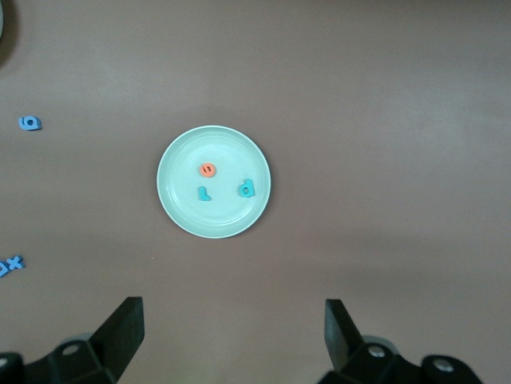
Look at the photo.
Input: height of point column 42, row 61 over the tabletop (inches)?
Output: 0.0
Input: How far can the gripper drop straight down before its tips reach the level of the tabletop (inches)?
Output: 16.0
